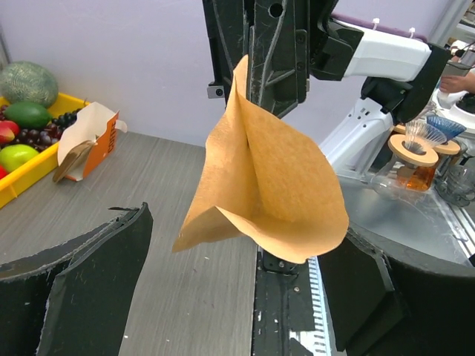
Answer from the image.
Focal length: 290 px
Q1. Operator question: is the paper at column 269, row 189 on the right of the gripper?
A1. Yes

